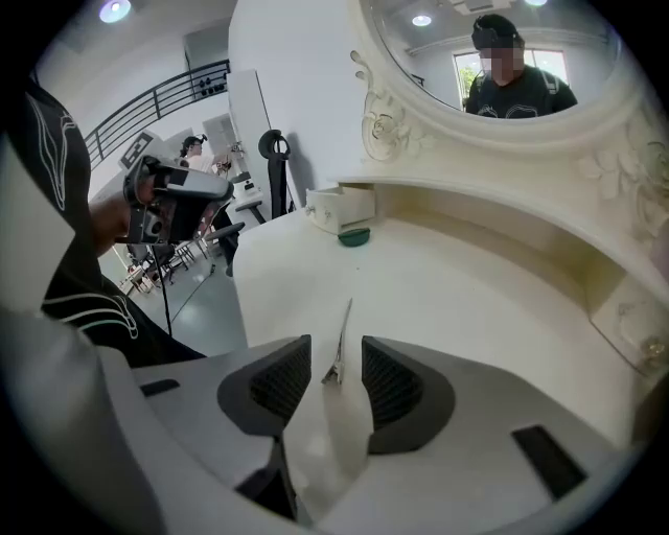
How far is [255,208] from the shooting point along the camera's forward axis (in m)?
1.247

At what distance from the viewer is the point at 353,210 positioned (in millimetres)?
301

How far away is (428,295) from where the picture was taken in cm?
15.1

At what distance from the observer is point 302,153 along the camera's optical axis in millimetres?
810

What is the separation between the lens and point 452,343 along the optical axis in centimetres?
10.6

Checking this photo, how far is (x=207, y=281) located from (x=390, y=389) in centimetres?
256.6

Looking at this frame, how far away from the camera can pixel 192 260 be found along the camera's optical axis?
257.9 centimetres

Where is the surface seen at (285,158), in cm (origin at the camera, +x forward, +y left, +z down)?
(85.2, 31.5, -65.8)

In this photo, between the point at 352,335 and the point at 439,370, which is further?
the point at 352,335

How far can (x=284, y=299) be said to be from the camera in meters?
0.187

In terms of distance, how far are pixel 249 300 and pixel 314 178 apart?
33.09 inches

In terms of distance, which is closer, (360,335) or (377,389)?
(377,389)

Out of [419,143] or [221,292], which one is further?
[221,292]

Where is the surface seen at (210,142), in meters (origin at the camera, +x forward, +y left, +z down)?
(2.091, 2.420, -2.333)

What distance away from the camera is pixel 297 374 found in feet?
0.302

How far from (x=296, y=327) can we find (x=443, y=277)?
0.174 meters

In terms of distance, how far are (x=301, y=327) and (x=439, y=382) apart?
12.8 centimetres

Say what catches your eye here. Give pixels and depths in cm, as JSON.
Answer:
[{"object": "thin metal hair clip", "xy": [340, 351], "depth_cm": 12.3}]
